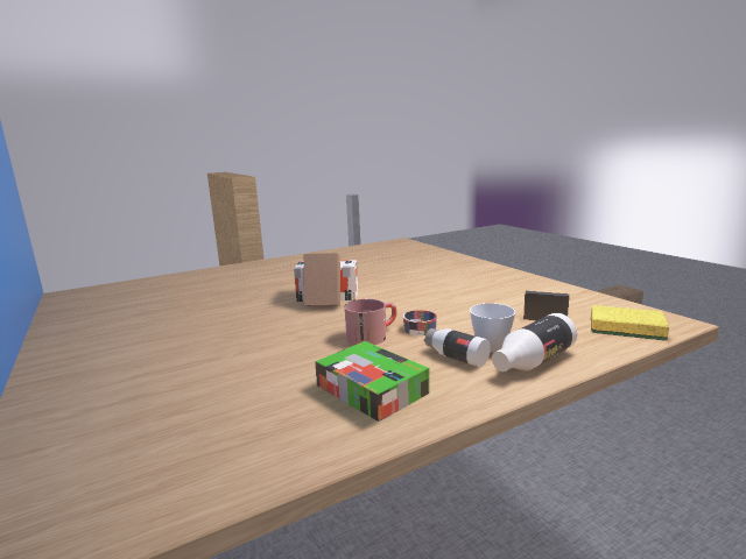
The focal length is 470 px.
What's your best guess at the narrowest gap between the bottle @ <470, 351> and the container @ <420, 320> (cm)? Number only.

5

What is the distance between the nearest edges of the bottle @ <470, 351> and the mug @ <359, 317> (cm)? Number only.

8

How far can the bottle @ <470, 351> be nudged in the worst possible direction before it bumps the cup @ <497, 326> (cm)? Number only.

2

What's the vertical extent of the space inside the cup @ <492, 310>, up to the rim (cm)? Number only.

6

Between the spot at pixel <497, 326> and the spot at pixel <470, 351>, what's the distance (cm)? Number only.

7

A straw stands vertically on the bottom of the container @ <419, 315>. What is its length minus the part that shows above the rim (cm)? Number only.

2

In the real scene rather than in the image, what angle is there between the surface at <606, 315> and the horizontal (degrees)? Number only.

1

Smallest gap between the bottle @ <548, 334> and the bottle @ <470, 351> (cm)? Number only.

2

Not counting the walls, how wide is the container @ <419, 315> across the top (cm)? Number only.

6

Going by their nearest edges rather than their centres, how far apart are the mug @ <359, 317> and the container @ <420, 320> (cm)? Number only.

1

